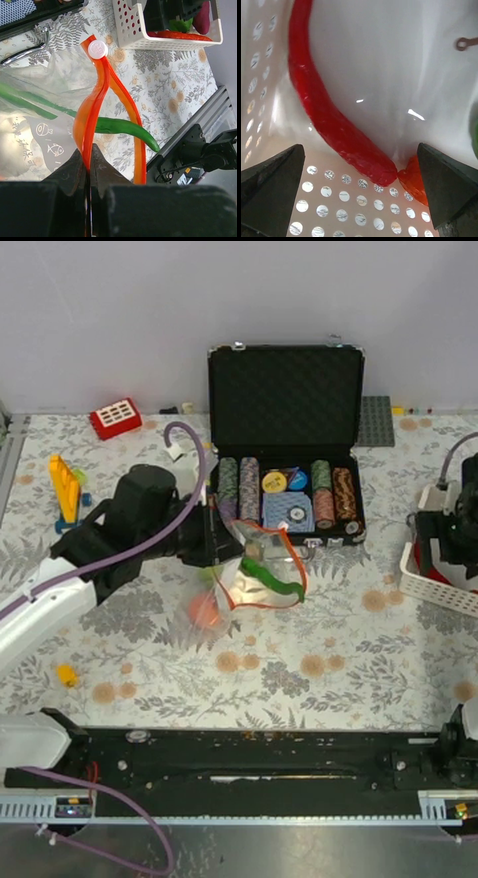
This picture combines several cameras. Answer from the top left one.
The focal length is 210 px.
Camera distance of the surface at <188, 162>? Answer in centimetres. No need to be exact. 53 cm
Could you figure out which of the surface at <164, 170> and the zip-top bag at <29, 93> is farther away? the surface at <164, 170>
Find the depth of the surface at <113, 171>. Answer in centimetres. No need to be exact. 9 cm
Checking: how far is the surface at <168, 138> from my camera right now? Answer in centimetres. No need to be exact. 55 cm
So how far away from us is the surface at <119, 164> in this picture? Answer in centimetres. No need to be exact. 44 cm
Which sits closer to the camera, the surface at <187, 161> or the surface at <127, 26>, in this frame? the surface at <127, 26>
Distance from the zip-top bag at <29, 93> to the surface at <119, 164>? Answer in centimetres. No need to be exact. 23 cm
